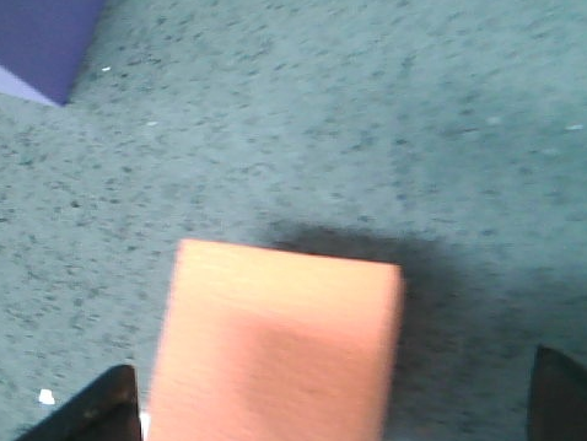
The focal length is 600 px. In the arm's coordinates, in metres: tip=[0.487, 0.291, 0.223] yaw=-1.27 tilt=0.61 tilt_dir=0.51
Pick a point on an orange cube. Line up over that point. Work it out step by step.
Orange cube: at (276, 349)
Going straight down, the gripper lands at: (360, 397)
Gap right in the image ≈ -0.021 m
Gap up in the image ≈ 0.013 m
Image right, in the arm's axes = (cos(yaw), sin(yaw)) = (cos(-1.27), sin(-1.27)) = (0.296, -0.955)
Image up, in the arm's axes = (-sin(yaw), cos(yaw)) = (0.955, 0.296)
Move = gap right × image right + gap up × image up = -0.021 × (0.296, -0.955) + 0.013 × (0.955, 0.296) = (0.006, 0.024) m
New position = tip + move = (0.487, 0.291) + (0.006, 0.024) = (0.493, 0.315) m
Distance to move = √(0.006² + 0.024²) = 0.025 m
Lined up before moving (within 0.02 m)? 0.025 ≥ 0.02, so no
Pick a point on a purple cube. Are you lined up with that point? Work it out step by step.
Purple cube: at (15, 16)
Going straight down, the gripper lands at: (360, 397)
Gap right in the image ≈ -0.113 m
Gap up in the image ≈ 0.126 m
Image right, in the arm's axes = (cos(yaw), sin(yaw)) = (cos(-1.27), sin(-1.27)) = (0.296, -0.955)
Image up, in the arm's axes = (-sin(yaw), cos(yaw)) = (0.955, 0.296)
Move = gap right × image right + gap up × image up = -0.113 × (0.296, -0.955) + 0.126 × (0.955, 0.296) = (0.087, 0.145) m
New position = tip + move = (0.487, 0.291) + (0.087, 0.145) = (0.574, 0.436) m
Distance to move = √(0.087² + 0.145²) = 0.169 m
Lined up (within 0.02 m)? 0.169 ≥ 0.02, so no
